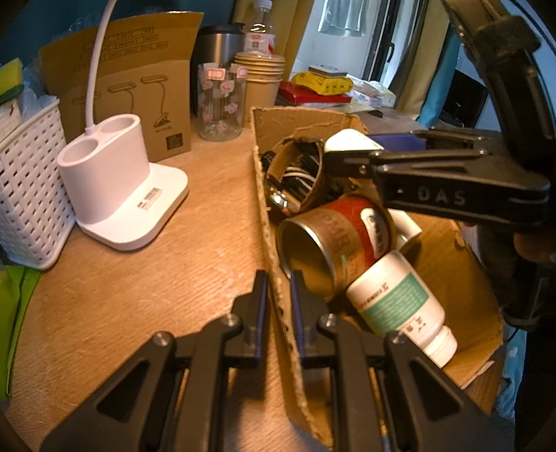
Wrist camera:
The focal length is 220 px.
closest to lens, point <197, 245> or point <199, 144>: point <197, 245>
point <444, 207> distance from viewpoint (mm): 69
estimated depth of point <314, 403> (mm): 96
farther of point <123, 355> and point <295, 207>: point <295, 207>
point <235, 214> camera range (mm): 192
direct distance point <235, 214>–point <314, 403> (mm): 158
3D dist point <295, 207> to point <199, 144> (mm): 184
